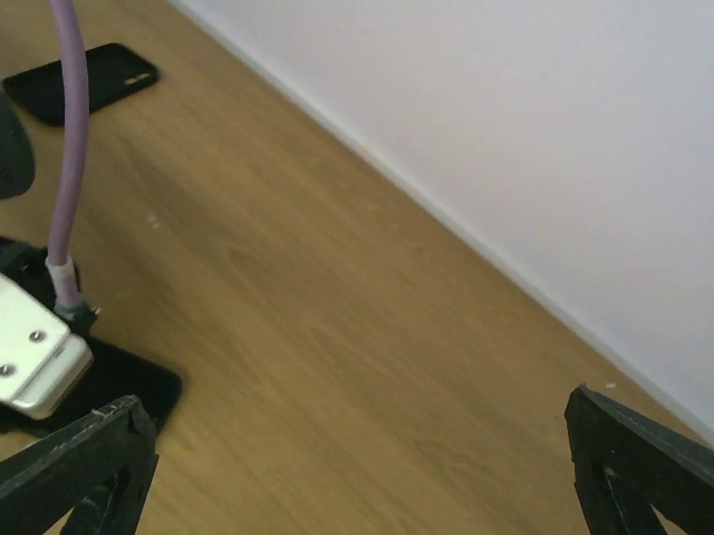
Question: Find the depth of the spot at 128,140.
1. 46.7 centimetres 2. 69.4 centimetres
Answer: 1

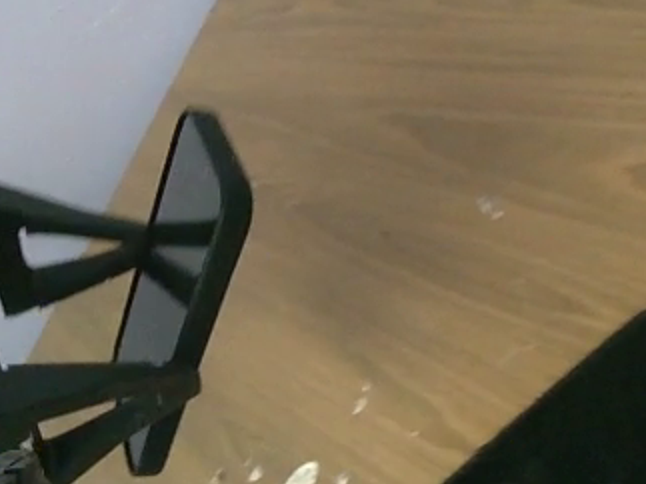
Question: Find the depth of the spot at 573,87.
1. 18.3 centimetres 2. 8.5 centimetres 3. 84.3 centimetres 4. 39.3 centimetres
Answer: 4

